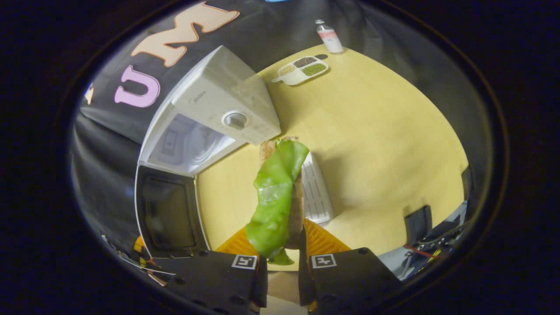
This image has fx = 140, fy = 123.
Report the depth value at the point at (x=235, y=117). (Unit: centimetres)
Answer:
Roughly 22.2 centimetres.
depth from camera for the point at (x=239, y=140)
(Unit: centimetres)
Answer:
Its depth is about 34.7 centimetres.
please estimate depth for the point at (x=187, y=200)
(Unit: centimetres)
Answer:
It's roughly 40.7 centimetres from the lens.
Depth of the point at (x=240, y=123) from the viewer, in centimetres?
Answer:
The depth is 23.6 centimetres.
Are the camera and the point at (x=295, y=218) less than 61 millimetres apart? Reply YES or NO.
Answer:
NO
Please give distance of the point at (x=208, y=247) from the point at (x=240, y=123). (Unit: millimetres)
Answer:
I'd say 470 millimetres.
